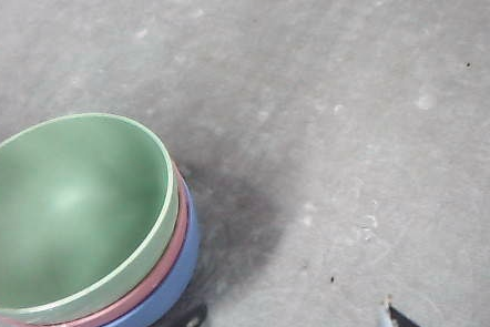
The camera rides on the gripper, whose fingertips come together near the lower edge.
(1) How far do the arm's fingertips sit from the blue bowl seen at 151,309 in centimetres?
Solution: 21.3
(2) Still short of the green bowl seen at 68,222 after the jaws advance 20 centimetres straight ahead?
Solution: yes
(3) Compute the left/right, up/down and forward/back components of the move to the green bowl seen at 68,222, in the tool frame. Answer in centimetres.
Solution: left: 18.1 / down: 7.4 / forward: 25.9
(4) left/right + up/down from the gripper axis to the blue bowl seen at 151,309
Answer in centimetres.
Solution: left: 9.2 / down: 9.9
